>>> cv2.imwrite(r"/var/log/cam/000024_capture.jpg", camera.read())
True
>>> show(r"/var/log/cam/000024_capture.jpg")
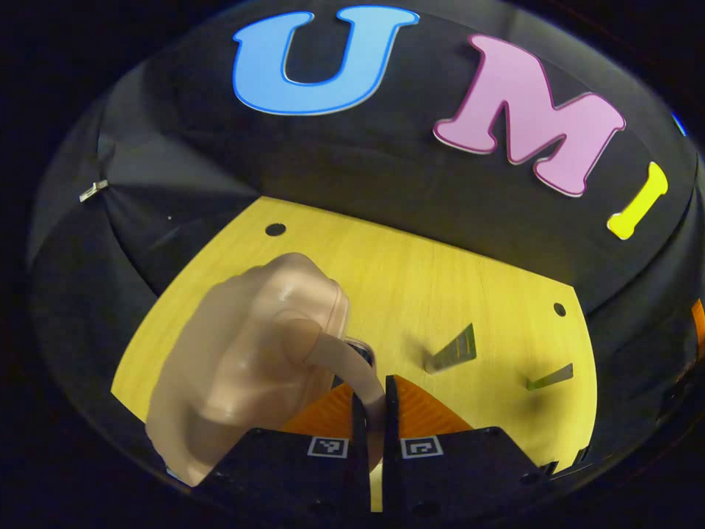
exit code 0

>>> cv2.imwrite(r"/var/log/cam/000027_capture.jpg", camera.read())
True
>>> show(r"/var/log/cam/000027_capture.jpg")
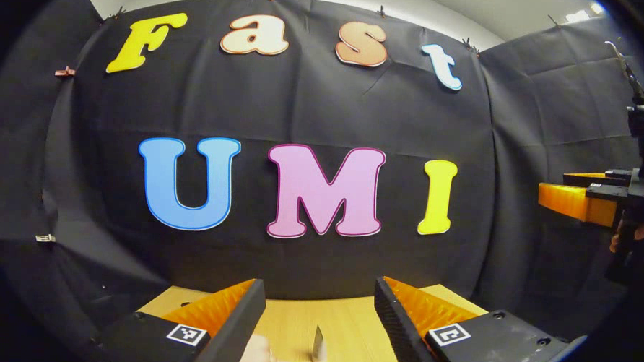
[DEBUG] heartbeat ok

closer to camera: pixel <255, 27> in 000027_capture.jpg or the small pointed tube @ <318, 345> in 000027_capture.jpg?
For pixel <255, 27> in 000027_capture.jpg versus the small pointed tube @ <318, 345> in 000027_capture.jpg, closer to the camera is the small pointed tube @ <318, 345> in 000027_capture.jpg.

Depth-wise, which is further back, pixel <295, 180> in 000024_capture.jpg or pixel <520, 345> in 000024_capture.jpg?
Between pixel <520, 345> in 000024_capture.jpg and pixel <295, 180> in 000024_capture.jpg, the one that lies farther from the camera is pixel <295, 180> in 000024_capture.jpg.

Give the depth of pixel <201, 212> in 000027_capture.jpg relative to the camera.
The estimated depth of pixel <201, 212> in 000027_capture.jpg from the camera is 64.0 cm.

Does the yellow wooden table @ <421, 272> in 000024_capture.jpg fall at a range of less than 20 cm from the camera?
no

